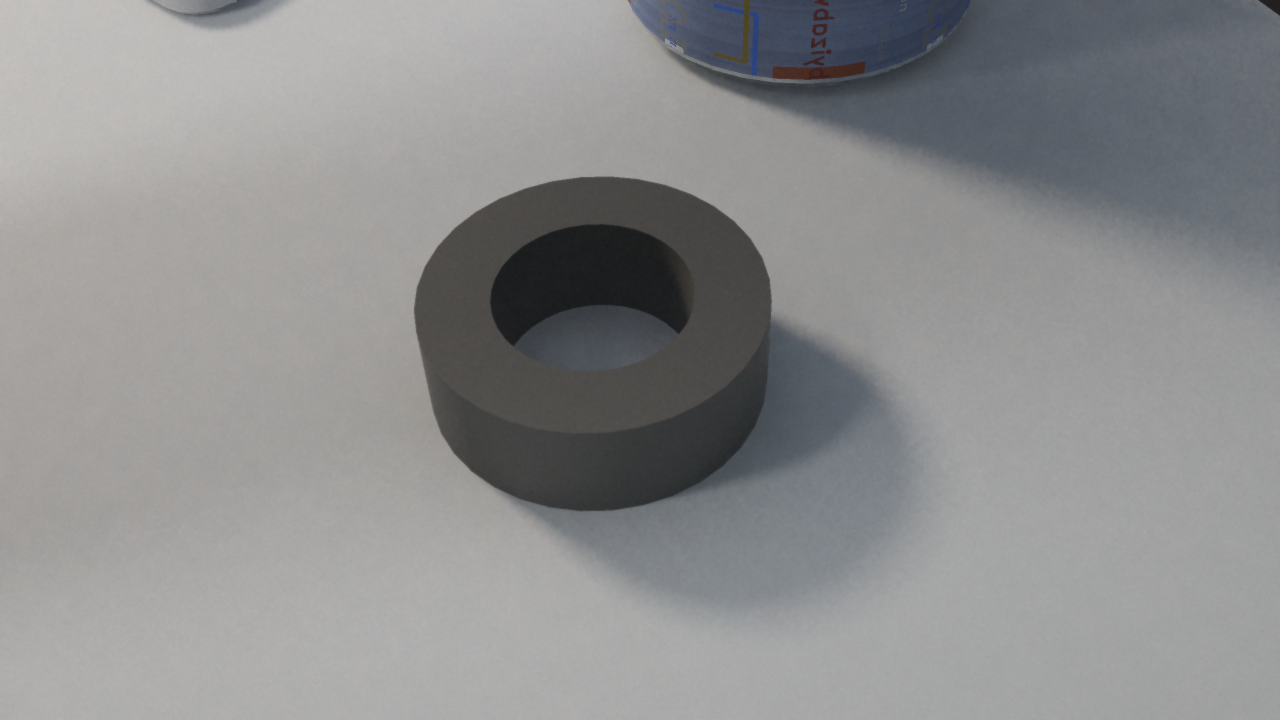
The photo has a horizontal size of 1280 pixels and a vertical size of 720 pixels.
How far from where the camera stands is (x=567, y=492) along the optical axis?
214 millimetres

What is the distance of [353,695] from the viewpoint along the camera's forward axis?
0.197 meters

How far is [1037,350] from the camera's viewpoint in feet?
0.774

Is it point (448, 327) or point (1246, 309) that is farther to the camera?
point (1246, 309)

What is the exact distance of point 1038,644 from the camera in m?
0.199

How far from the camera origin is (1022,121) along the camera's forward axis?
0.905ft

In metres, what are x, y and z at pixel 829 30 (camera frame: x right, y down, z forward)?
(0.036, -0.063, 0.270)

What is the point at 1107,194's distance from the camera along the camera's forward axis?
26.1 centimetres

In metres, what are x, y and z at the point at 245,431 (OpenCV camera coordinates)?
(-0.064, 0.012, 0.229)

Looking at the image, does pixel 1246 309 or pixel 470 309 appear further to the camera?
pixel 1246 309

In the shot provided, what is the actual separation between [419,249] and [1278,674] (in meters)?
0.155

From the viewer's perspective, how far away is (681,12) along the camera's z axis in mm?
278

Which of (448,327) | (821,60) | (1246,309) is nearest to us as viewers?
(448,327)

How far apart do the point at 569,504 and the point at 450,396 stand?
0.97 inches

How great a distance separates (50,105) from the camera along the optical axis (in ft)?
0.944

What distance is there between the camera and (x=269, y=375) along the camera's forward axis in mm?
237

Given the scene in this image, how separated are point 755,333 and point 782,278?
3.7cm

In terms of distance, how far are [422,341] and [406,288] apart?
3.7 centimetres

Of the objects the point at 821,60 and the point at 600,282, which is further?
the point at 821,60

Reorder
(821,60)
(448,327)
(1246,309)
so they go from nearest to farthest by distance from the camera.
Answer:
1. (448,327)
2. (1246,309)
3. (821,60)

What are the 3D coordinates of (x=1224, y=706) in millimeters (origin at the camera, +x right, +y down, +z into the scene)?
(79, 47, 192)

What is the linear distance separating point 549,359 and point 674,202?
0.110 feet

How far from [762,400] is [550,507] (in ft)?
0.126
